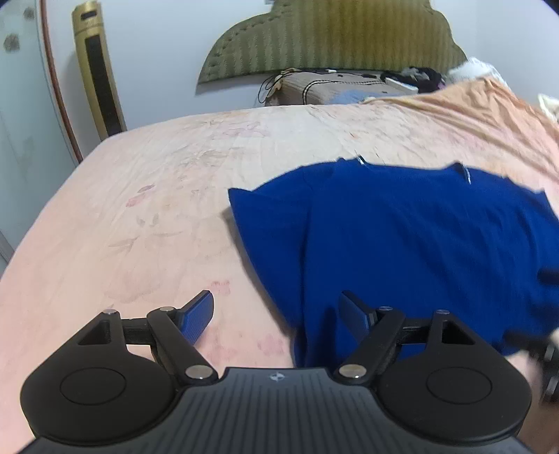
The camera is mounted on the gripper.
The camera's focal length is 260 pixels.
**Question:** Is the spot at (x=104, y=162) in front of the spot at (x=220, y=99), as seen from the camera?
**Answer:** yes

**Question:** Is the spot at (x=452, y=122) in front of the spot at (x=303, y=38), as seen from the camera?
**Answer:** yes

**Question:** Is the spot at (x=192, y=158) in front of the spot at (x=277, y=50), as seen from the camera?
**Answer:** yes

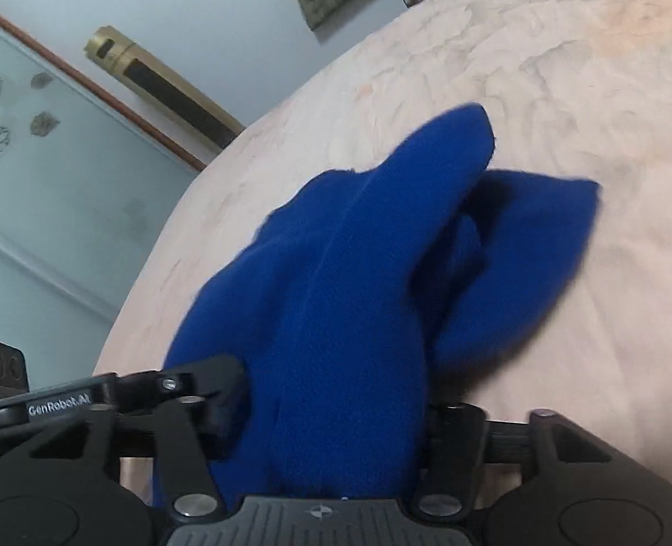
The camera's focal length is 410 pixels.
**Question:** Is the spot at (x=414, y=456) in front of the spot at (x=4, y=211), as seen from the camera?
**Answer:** yes

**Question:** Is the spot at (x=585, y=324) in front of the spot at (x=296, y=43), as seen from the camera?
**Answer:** yes

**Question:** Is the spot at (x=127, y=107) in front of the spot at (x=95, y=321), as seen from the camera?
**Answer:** no

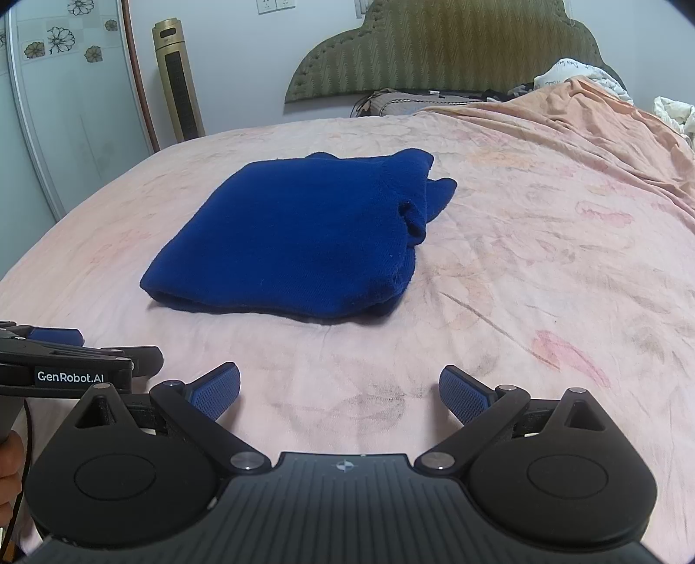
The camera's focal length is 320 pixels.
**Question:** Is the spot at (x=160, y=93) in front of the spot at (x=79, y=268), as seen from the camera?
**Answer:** no

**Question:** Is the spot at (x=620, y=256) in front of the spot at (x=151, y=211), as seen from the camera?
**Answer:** yes

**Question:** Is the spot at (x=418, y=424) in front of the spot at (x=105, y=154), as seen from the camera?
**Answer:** yes

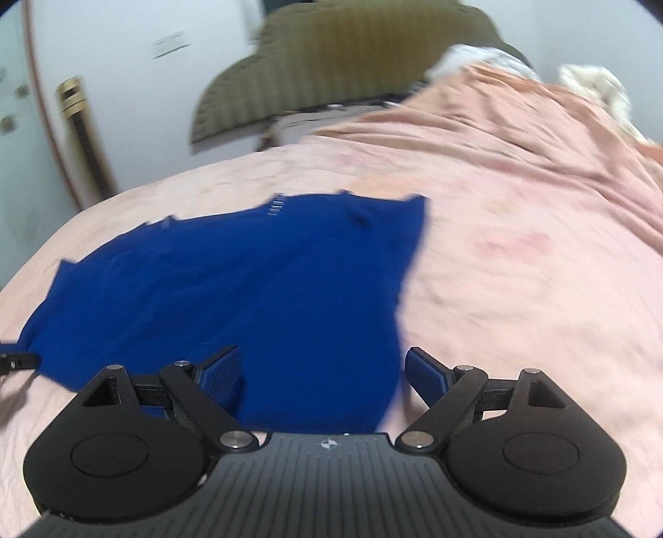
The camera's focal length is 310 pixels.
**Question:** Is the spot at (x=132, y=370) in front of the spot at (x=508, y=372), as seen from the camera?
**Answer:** no

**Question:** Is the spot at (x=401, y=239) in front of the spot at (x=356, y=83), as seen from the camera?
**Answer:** yes

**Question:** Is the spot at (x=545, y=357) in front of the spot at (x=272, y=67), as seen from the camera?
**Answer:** yes

